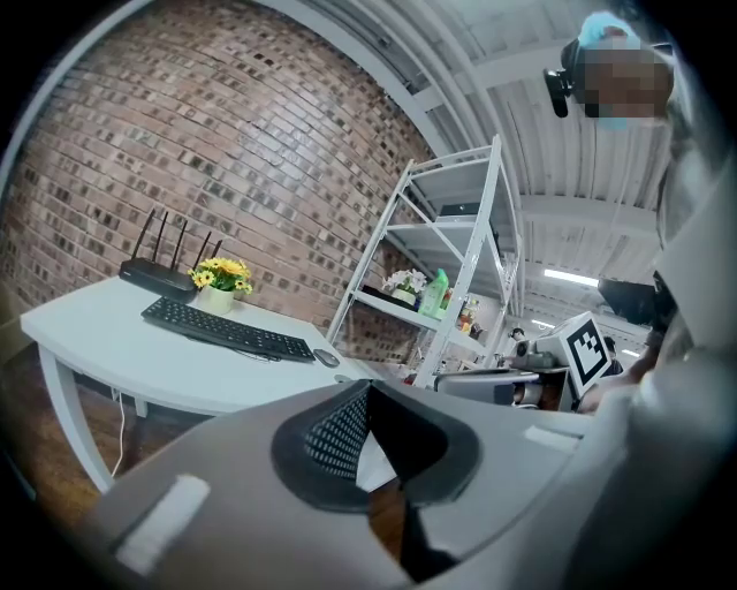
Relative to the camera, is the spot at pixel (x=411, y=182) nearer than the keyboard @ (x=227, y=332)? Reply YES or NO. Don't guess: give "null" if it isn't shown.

NO.

